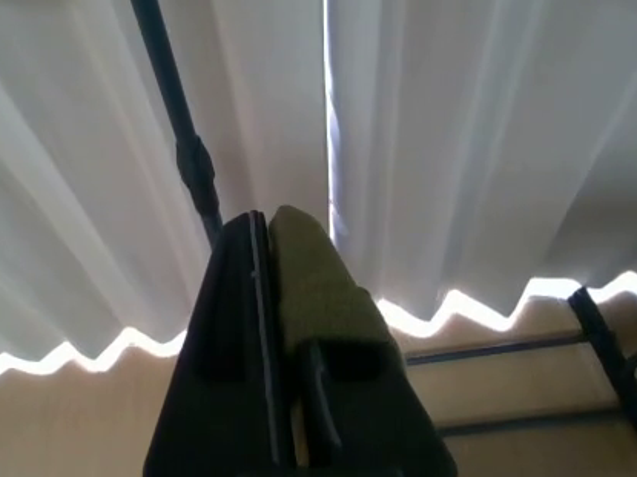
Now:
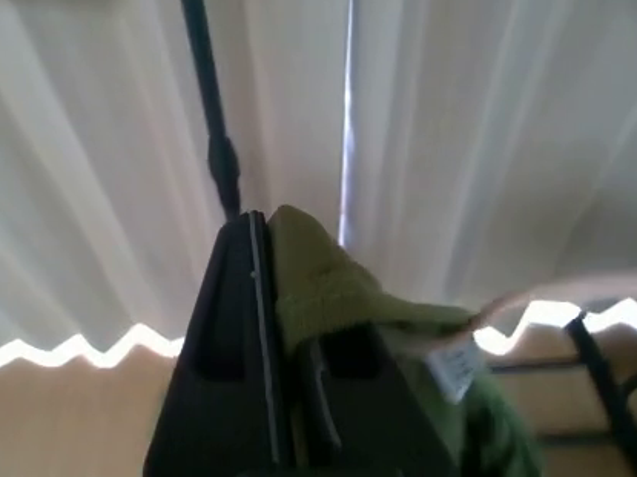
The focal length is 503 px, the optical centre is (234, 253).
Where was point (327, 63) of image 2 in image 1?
[304, 48]
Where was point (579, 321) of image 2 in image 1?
[581, 293]
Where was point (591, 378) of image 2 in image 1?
[596, 352]
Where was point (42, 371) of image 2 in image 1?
[34, 380]
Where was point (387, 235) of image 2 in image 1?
[380, 223]
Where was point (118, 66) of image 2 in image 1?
[79, 65]
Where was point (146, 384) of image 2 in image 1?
[142, 385]
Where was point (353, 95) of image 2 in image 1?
[335, 82]
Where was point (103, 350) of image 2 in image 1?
[94, 356]
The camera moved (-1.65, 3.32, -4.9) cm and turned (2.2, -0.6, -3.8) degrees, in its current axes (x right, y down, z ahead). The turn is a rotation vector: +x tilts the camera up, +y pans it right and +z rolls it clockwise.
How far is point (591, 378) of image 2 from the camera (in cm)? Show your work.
In image 1: (596, 352)
Lens distortion: small
With the camera's turn undone = (596, 352) rotated by (-2.2, 0.6, 3.8) degrees = (599, 398)
Parallax in y = 398 − 378 = 20 px
Pixels from centre = 398 − 253 = 145 px
Depth = (focal length × move down − pixels from centre × move ahead) / parallax = (503 × 3.32 − 145 × (-4.9)) / 20 = (1669.96 − (-710.5)) / 20 = 2380.46 / 20 = 119.0 cm
